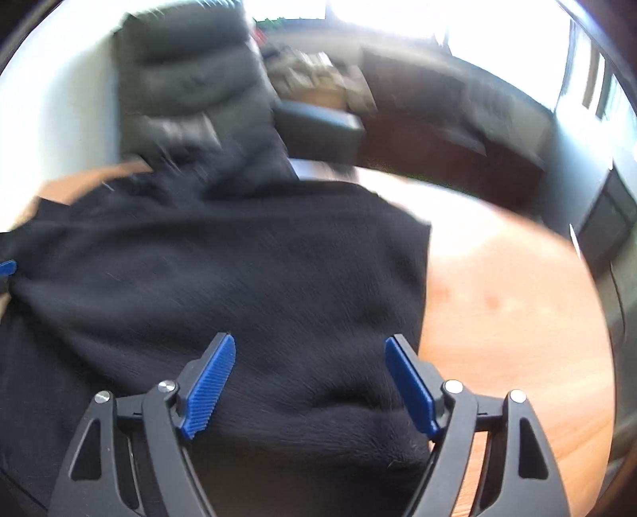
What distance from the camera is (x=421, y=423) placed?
64 millimetres

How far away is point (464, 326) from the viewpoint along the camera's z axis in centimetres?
23.5

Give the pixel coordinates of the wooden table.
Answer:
(506, 310)

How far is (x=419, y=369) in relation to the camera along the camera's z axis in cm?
8.0

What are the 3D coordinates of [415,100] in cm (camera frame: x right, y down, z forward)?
(49.4, -80.4, 89.6)

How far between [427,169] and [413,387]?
1.248 meters

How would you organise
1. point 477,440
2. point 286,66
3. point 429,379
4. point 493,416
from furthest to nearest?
point 286,66
point 477,440
point 429,379
point 493,416

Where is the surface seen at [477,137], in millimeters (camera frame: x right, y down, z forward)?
(840, -664, 903)

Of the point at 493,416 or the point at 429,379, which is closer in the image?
the point at 493,416

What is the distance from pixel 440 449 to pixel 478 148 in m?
1.405

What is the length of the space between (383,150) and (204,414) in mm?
1195

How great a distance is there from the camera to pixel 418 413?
0.224ft

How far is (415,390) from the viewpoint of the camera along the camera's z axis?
0.244ft

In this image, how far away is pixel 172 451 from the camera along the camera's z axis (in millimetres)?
39

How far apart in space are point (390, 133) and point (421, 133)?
0.147 metres

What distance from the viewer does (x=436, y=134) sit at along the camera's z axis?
907 mm

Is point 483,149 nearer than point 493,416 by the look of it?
No

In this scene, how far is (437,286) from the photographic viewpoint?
26.5cm
